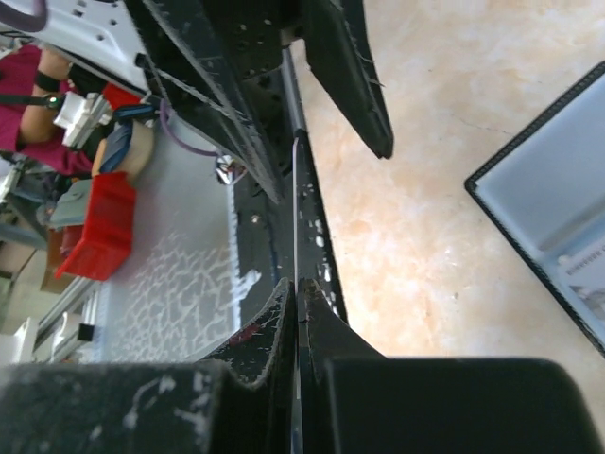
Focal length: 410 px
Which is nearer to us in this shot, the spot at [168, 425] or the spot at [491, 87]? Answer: The spot at [168, 425].
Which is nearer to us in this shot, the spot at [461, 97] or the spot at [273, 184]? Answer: The spot at [273, 184].
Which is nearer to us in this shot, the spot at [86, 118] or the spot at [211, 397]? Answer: The spot at [211, 397].
